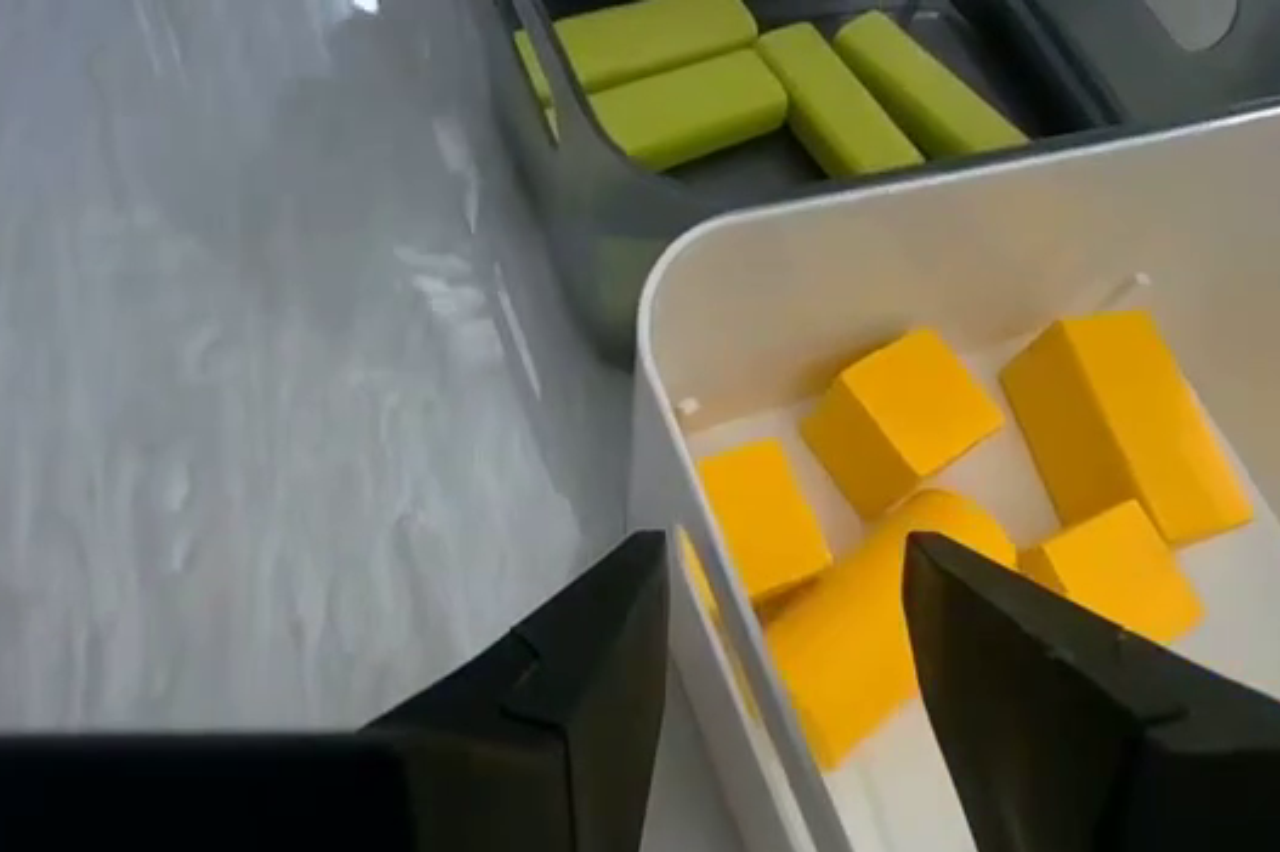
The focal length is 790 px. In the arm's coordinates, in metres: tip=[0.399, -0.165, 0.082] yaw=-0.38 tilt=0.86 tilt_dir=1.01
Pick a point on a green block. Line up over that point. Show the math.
Green block: pixel (846, 132)
Spot straight below the gripper: (758, 599)
Error right in the picture ~ 0.044 m
Error up in the picture ~ 0.159 m
Picture right, in the arm's axes = (cos(yaw), sin(yaw)) = (cos(-0.38), sin(-0.38)) = (0.929, -0.371)
Picture up, in the arm's axes = (-sin(yaw), cos(yaw)) = (0.371, 0.929)
Move = error right * picture right + error up * picture up = 0.044 * (0.929, -0.371) + 0.159 * (0.371, 0.929) = (0.100, 0.131) m
Target = tip + move = (0.399, -0.165) + (0.100, 0.131) = (0.499, -0.034) m
Length of the move = sqrt(0.100**2 + 0.131**2) = 0.165 m
Already lined up (within 0.02 m)? 0.165 >= 0.02, so no
